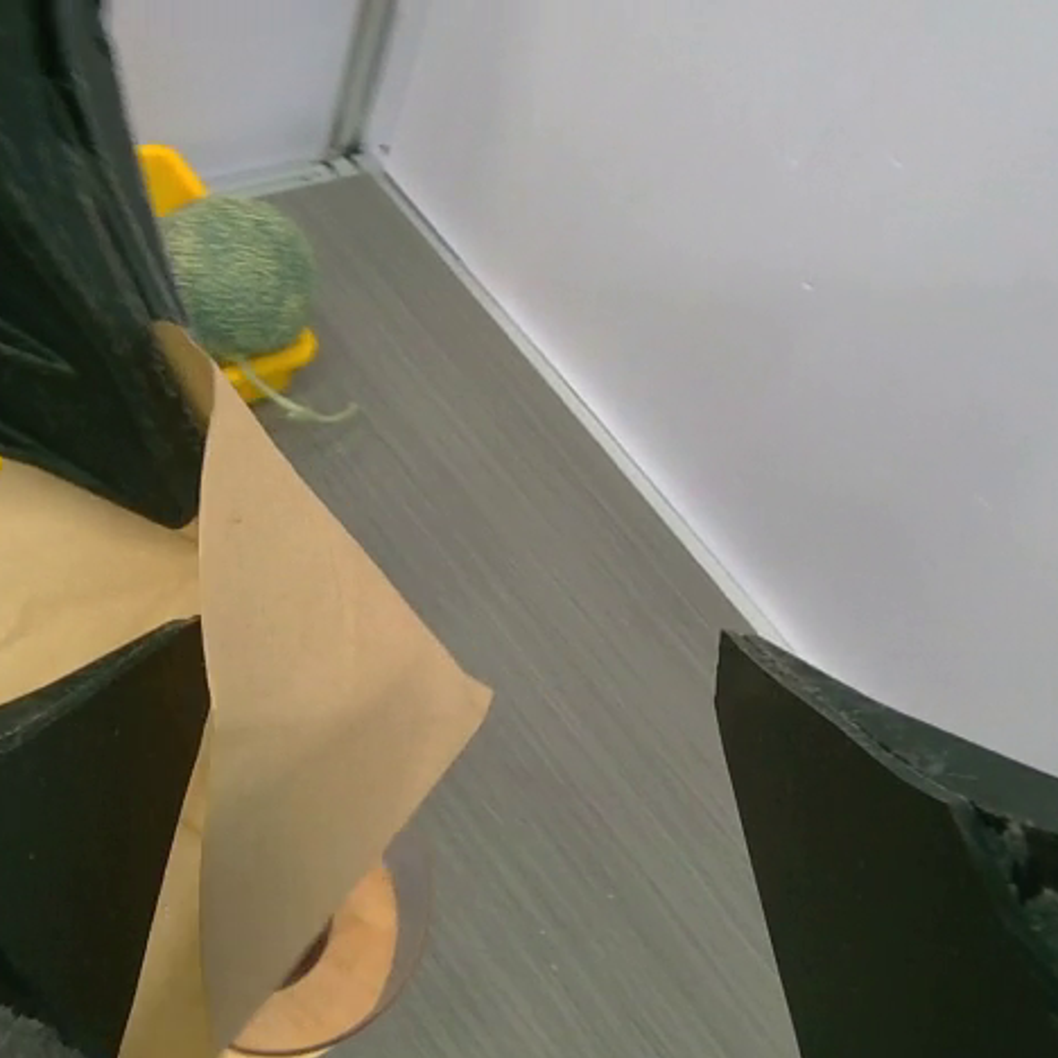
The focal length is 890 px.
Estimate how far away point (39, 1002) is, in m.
0.093
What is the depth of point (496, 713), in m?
0.649
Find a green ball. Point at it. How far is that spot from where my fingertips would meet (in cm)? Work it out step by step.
Where the fingertips would meet: at (459, 648), depth ~ 14.9 cm
Green ball: at (243, 270), depth ~ 58.5 cm
Ahead = object depth - fingertip depth = 58.5 - 14.9 = 43.6 cm
Right of the fingertips ~ -15.1 cm
Down from the fingertips ~ -19.8 cm
Straight-line distance = sqrt(ahead**2 + right**2 + down**2) = sqrt(43.6**2 + (-15.1)**2 + (-19.8)**2) = 50.2 cm
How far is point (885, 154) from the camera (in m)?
0.570
